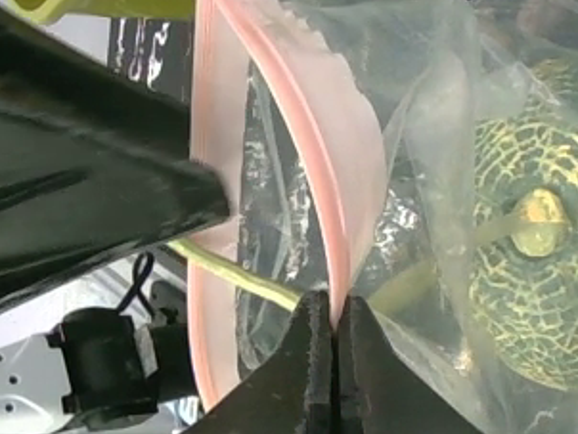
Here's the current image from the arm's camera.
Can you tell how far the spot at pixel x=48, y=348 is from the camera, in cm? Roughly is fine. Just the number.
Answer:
54
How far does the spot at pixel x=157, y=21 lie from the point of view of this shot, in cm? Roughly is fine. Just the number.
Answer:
71
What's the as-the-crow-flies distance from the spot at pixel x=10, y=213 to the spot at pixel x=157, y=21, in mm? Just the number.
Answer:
560
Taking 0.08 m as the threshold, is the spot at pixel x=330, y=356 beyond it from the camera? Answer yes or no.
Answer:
Yes.
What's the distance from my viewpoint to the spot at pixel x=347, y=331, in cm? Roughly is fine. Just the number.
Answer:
12
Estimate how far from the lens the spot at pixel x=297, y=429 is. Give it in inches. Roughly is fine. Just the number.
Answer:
3
